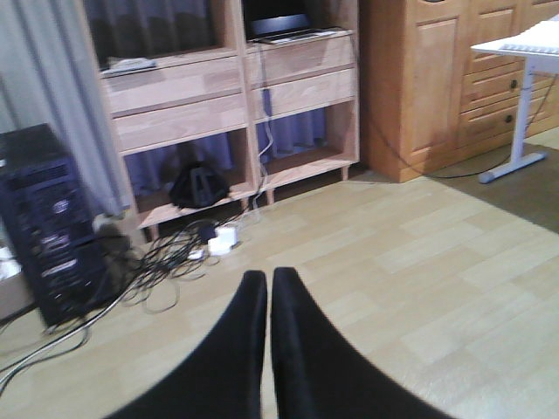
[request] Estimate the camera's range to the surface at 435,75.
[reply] about 6.8 feet
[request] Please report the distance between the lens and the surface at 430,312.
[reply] about 4.5 feet
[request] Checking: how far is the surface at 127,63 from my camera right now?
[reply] about 5.4 feet
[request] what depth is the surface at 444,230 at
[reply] about 5.9 feet
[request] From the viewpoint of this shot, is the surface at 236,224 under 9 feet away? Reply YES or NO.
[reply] YES
